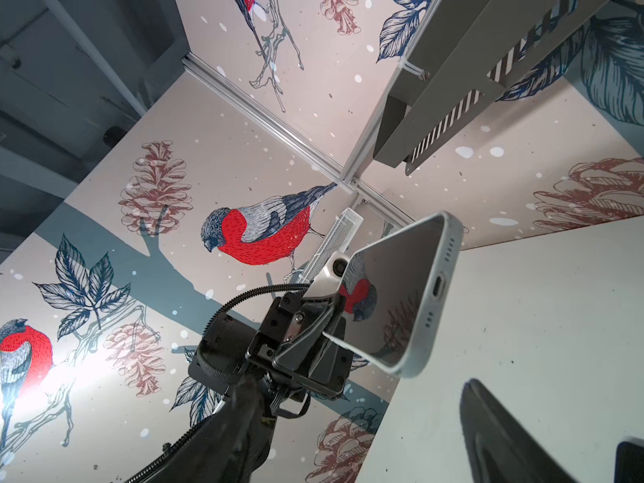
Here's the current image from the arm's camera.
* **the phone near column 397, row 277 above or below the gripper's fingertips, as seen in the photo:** Above
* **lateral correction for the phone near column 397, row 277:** Right
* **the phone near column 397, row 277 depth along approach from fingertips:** 5.9cm
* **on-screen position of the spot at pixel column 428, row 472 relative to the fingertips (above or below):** Below
